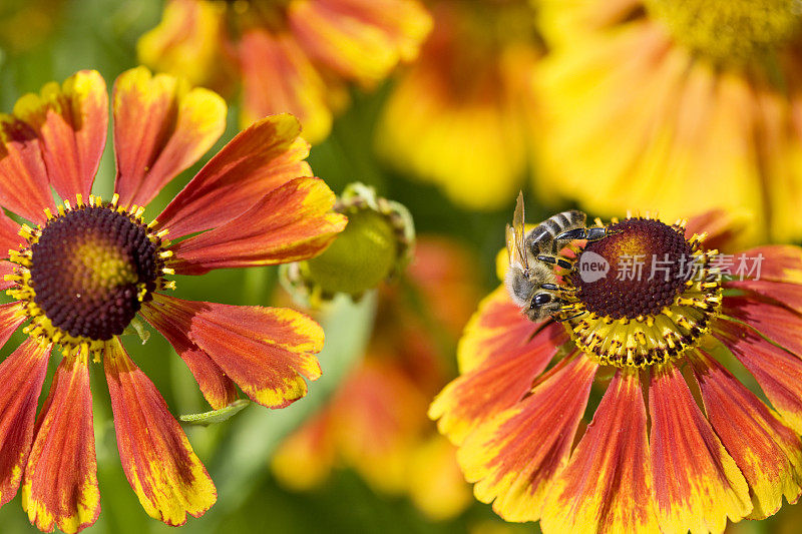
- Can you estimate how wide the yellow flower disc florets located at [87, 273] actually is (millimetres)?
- Best guess: 19 mm.
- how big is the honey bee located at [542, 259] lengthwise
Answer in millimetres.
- I make the honey bee located at [542, 259] about 13 mm.
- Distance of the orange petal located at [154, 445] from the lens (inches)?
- 6.2 in or so.
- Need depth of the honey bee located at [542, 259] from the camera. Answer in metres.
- The depth is 0.169 m.
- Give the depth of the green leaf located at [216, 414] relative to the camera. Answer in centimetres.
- 14.8 cm or so.
